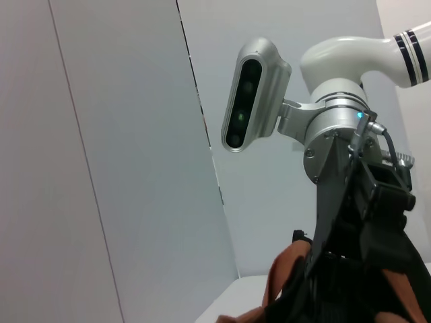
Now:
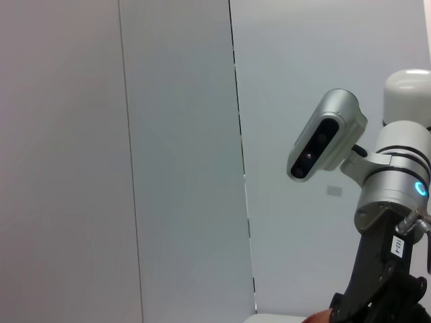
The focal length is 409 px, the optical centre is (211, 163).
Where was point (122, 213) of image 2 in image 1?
[81, 197]
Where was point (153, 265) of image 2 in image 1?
[124, 245]
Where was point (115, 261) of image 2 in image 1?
[80, 246]
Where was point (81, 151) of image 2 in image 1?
[23, 138]
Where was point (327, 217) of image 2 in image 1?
[296, 173]
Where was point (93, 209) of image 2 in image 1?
[47, 197]
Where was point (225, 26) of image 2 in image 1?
out of view
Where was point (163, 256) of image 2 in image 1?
[133, 234]
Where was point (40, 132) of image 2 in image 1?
out of view
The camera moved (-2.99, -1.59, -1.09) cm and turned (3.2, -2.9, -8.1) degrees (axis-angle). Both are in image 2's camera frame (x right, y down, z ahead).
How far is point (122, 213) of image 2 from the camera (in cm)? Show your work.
In image 1: (81, 197)
Lens distortion: small
Without the rotation = (81, 197) rotated by (-3.2, 2.9, 8.1) degrees = (98, 202)
Parallax in x = 98 − 122 = -24 px
Pixels from centre = 98 − 211 = -113 px
Depth = (focal length × move right − pixels from centre × move ahead) / parallax = (409 × (-2.99) − (-113) × (-1.09)) / (-24) = (-1222.91 − 123.17) / (-24) = -1346.08 / (-24) = 56.1 cm
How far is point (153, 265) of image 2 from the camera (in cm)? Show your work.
In image 1: (124, 245)
Lens distortion: small
Without the rotation = (124, 245) rotated by (-3.2, 2.9, 8.1) degrees = (132, 256)
Parallax in x = 132 − 153 = -21 px
Pixels from centre = 132 − 211 = -79 px
Depth = (focal length × move right − pixels from centre × move ahead) / parallax = (409 × (-2.99) − (-79) × (-1.09)) / (-21) = (-1222.91 − 86.11) / (-21) = -1309.02 / (-21) = 62.3 cm
